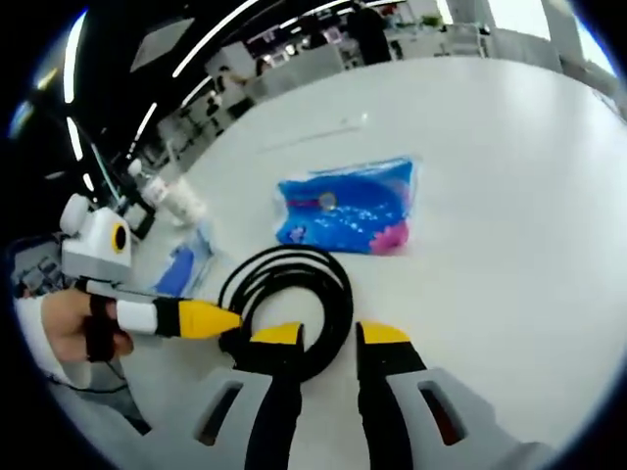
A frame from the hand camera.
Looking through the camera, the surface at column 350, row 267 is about 16.3 centimetres away.
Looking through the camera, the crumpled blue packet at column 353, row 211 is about 18.7 centimetres away.
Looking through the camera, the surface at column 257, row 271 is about 18.1 centimetres away.
